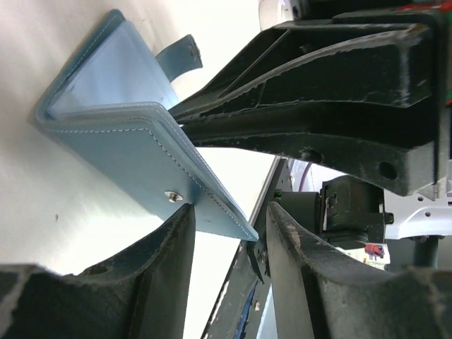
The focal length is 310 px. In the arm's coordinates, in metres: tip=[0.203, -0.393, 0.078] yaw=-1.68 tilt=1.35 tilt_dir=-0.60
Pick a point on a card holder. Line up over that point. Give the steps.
Card holder: at (109, 73)
Where the gripper would land: (216, 208)
Error right in the picture ≈ -0.023 m
Error up in the picture ≈ 0.073 m
Picture right, in the arm's axes = (cos(yaw), sin(yaw)) = (cos(-1.68), sin(-1.68)) = (-0.109, -0.994)
Picture up, in the arm's axes = (-sin(yaw), cos(yaw)) = (0.994, -0.109)
Move = error right · picture right + error up · picture up = -0.023 · (-0.109, -0.994) + 0.073 · (0.994, -0.109) = (0.075, 0.015) m
Target = tip + move = (0.203, -0.393) + (0.075, 0.015) = (0.278, -0.378) m
Distance to move = √(0.075² + 0.015²) = 0.076 m
Already lined up (within 0.02 m)? 0.076 ≥ 0.02, so no
